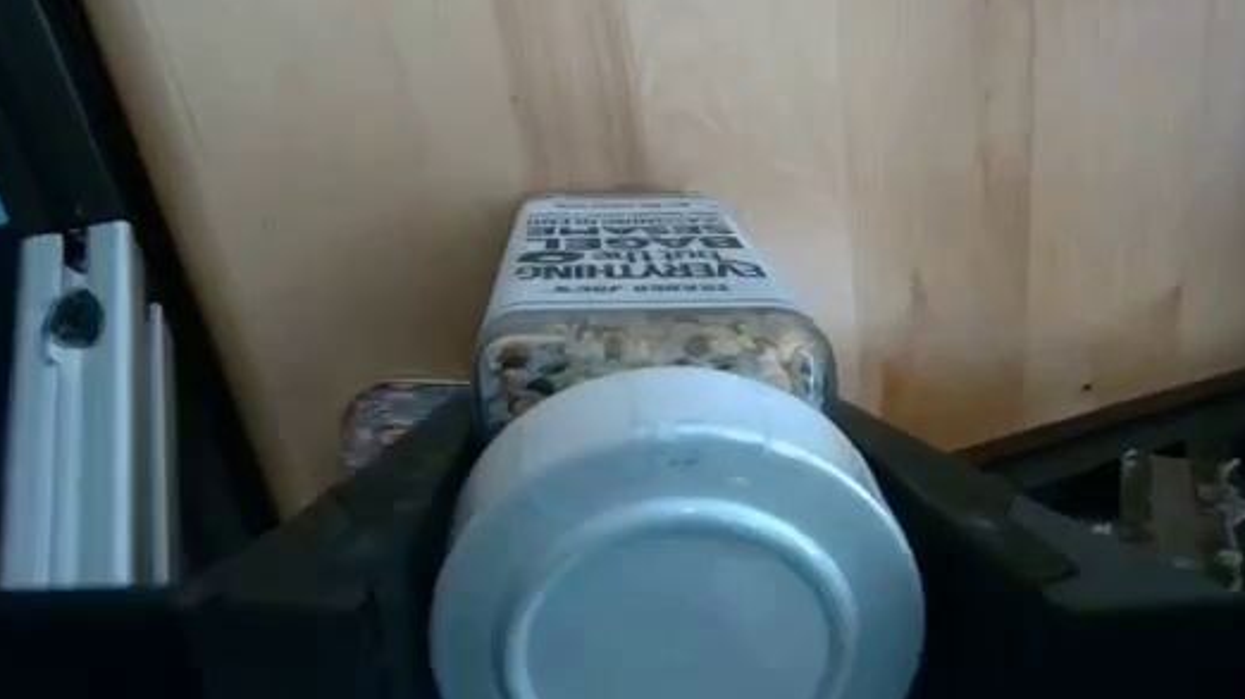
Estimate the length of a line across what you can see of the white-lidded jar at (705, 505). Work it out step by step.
Physical size ≈ 3.8 cm
Edge pixels: (459, 505), (886, 505)
Apparent size = 886 - 459 = 427 px
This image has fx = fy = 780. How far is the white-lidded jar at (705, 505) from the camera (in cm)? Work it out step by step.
Depth = focal length · physical size / apparent size = 780 · 3.8 / 427 = 6.9 cm
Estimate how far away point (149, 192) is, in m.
0.152
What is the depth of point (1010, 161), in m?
0.181
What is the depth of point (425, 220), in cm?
16.1
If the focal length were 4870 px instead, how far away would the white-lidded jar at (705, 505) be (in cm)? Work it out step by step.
Depth = focal length · physical size / apparent size = 4870 · 3.8 / 427 = 43.3 cm
